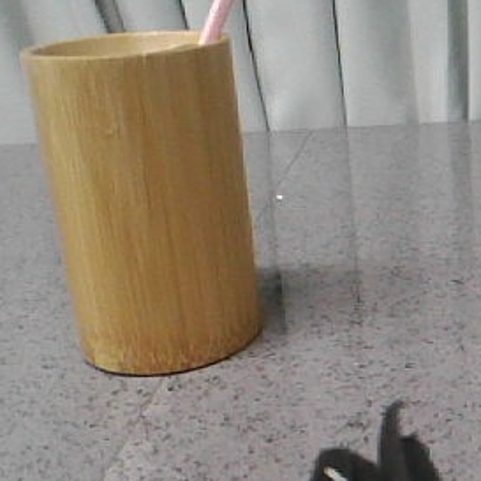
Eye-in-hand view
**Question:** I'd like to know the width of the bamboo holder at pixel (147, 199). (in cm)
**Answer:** 7.5

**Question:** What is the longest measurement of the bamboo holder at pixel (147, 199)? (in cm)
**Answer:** 15.0

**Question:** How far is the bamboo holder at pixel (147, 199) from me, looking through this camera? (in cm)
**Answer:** 33.3

